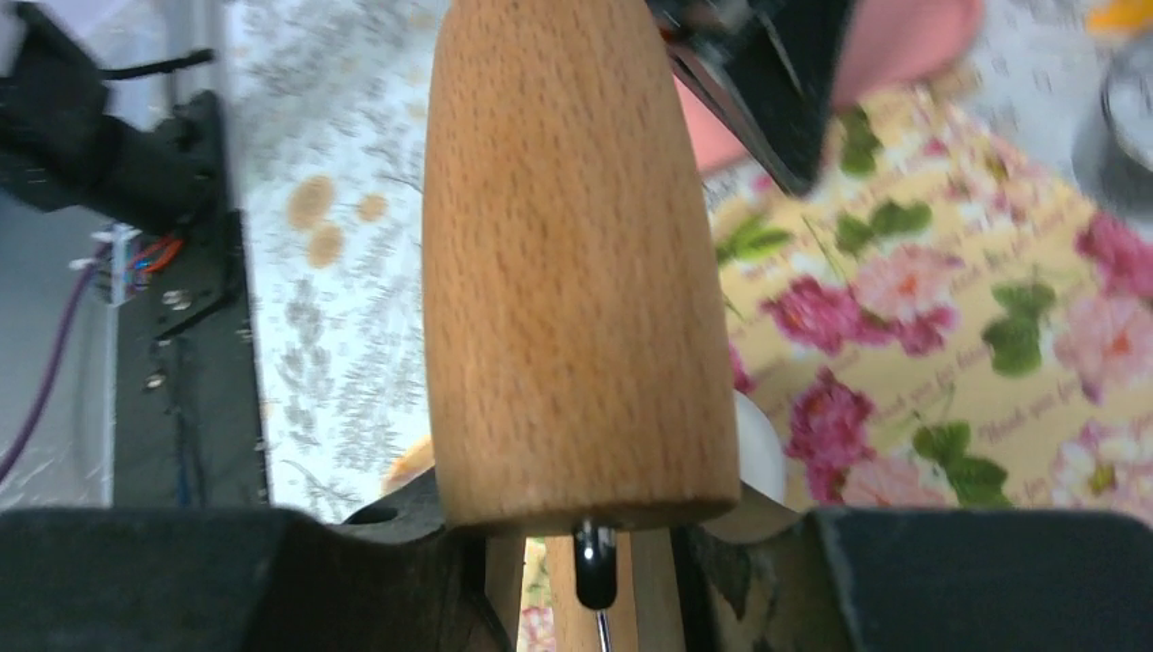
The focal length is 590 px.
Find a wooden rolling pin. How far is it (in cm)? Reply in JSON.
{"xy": [571, 260], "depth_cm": 6.7}
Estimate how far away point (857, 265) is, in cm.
23.5
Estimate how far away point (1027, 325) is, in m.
0.207
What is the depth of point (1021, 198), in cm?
22.1
